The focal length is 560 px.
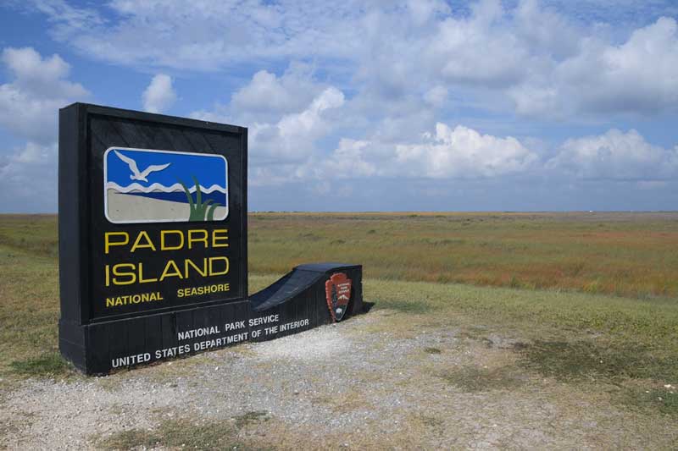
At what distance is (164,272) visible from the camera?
25.2 ft

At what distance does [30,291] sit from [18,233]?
34920 mm

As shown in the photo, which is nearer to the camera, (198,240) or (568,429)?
(568,429)

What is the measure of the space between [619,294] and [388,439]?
12.8 metres

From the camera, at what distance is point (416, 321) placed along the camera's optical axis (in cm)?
1053

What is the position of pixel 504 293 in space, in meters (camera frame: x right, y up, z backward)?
(4.30, -1.76, -14.48)

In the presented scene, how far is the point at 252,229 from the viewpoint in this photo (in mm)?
49562

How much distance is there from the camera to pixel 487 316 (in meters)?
11.1

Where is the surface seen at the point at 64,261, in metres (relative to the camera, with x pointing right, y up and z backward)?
(-3.46, -0.46, -7.04)

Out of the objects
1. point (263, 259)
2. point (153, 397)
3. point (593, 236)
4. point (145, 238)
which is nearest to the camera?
point (153, 397)

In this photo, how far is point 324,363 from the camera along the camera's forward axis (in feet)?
25.1

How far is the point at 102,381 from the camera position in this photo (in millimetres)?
6719

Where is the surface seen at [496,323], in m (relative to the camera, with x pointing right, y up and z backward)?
(2.95, -1.85, -10.47)

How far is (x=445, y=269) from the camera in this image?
2039 cm

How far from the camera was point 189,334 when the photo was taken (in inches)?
311

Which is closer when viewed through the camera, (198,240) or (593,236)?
(198,240)

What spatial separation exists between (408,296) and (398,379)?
6.61m

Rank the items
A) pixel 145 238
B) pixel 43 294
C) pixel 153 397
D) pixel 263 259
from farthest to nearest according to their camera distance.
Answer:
pixel 263 259, pixel 43 294, pixel 145 238, pixel 153 397

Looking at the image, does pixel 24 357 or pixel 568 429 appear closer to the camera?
pixel 568 429

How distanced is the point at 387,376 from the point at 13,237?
39941 mm

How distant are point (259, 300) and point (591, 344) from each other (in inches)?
216

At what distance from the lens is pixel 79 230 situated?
6703 millimetres

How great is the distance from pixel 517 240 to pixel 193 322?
27.8m
